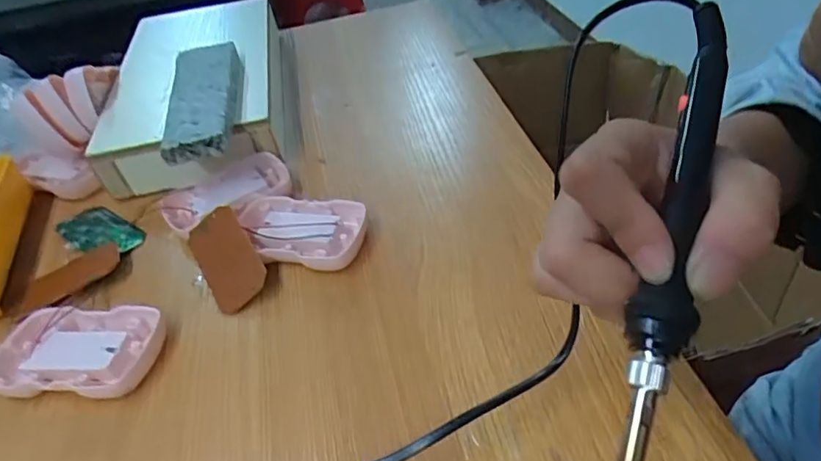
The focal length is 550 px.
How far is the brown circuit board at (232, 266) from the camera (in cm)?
34.9
